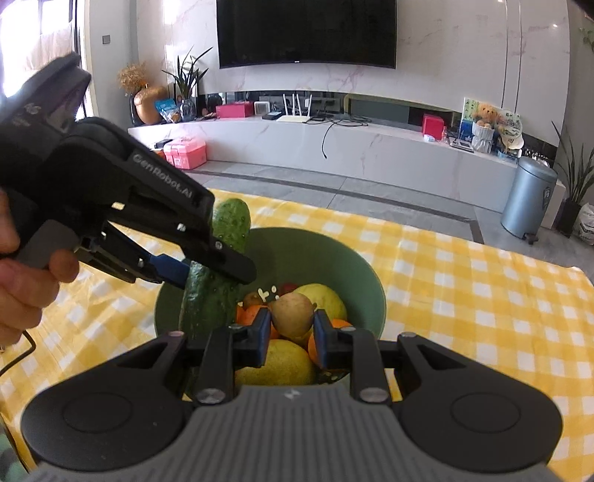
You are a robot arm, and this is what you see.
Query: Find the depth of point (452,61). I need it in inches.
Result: 44.2 inches.
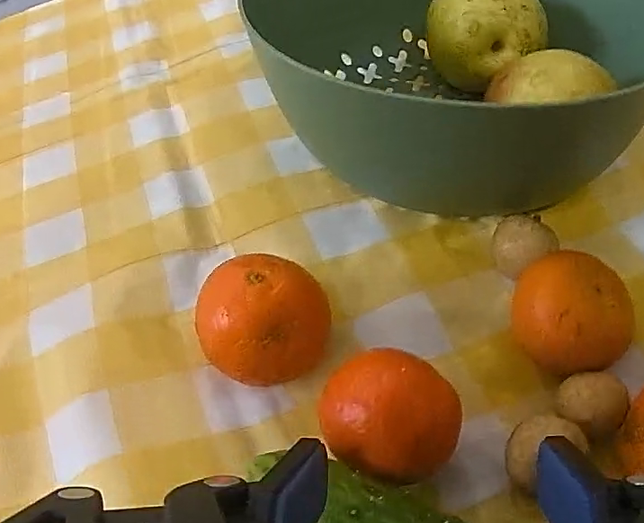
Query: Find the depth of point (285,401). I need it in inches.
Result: 8.8 inches.
